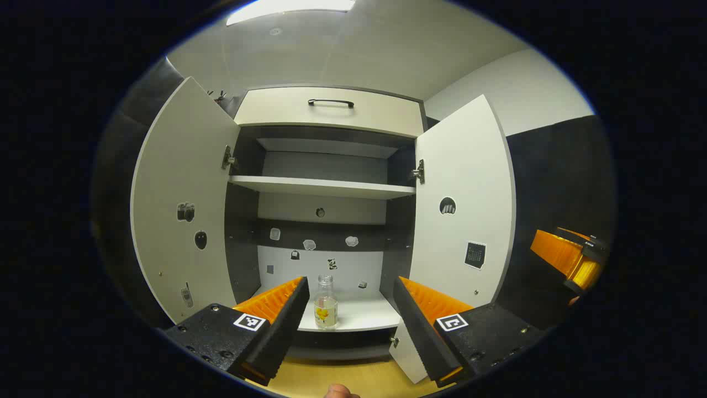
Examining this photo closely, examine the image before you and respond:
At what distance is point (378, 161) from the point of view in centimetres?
64.8

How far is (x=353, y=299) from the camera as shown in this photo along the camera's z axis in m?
0.560

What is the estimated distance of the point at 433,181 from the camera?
13.02 inches

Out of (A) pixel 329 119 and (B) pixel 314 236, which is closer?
(A) pixel 329 119

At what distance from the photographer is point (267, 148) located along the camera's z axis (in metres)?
0.570

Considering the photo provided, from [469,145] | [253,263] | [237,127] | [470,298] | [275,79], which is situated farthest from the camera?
[275,79]

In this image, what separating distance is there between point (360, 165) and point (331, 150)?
0.429 feet

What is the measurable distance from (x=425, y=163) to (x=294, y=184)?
30.6 cm

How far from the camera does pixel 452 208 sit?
268 mm

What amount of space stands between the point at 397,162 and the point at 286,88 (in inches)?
16.57

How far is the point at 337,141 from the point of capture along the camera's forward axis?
0.479 m

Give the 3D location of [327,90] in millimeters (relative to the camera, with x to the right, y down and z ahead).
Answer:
(-65, -326, 371)

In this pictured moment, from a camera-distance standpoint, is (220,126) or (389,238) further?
(389,238)

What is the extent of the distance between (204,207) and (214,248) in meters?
0.100

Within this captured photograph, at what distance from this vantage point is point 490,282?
0.505 ft

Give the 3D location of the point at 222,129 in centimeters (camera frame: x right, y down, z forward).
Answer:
(-26.9, -16.9, 26.2)

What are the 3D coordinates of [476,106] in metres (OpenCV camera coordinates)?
(0.200, -0.174, 0.192)

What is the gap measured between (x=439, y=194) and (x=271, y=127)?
1.351 ft

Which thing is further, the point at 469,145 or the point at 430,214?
the point at 430,214

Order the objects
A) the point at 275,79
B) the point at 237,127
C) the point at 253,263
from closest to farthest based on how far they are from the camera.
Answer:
the point at 237,127
the point at 253,263
the point at 275,79

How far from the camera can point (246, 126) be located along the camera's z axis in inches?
13.56

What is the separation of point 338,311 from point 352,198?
451mm

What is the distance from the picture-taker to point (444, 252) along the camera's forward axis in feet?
0.892
